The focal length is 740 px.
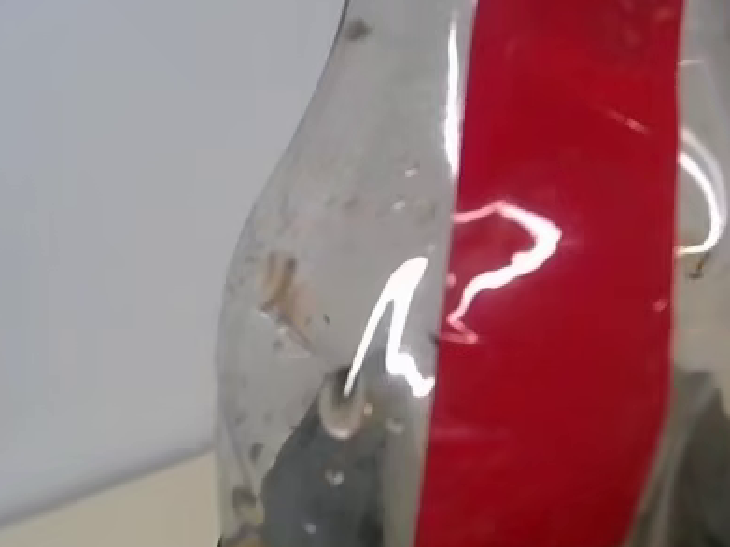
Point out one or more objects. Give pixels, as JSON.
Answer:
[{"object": "red label", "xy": [557, 223]}]

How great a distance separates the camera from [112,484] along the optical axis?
505 mm

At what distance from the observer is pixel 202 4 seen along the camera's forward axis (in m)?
0.414

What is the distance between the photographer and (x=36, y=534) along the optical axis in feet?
1.564

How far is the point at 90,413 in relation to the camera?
0.486m

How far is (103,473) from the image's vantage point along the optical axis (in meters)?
0.502
